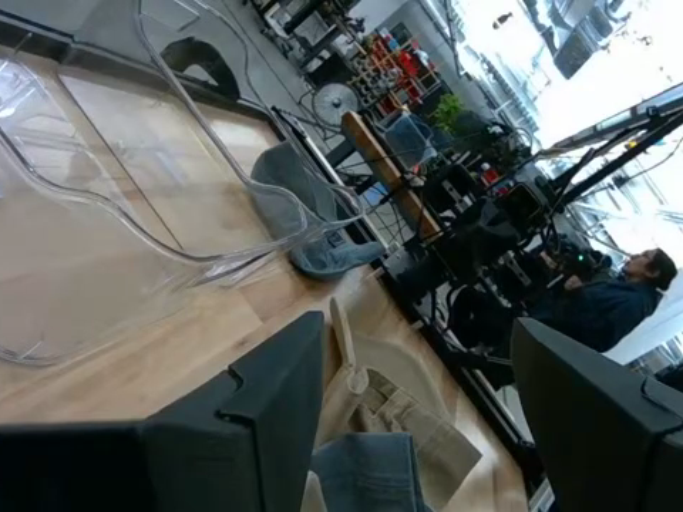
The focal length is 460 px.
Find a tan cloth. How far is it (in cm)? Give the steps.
Pixel: (392, 413)
Endpoints: (366, 391), (460, 484)
Size in pixels = sqrt((460 - 366)^2 + (484 - 391)^2) = 132 px
True size: about 13.8 cm
Distance from the camera = focal length * true size / size in pixels = 460 * 13.8 / 132 = 48.1 cm
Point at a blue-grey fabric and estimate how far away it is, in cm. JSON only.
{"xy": [363, 464], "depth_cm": 31.8}
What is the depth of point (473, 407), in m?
0.751
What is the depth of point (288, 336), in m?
0.090
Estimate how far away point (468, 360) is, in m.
0.782
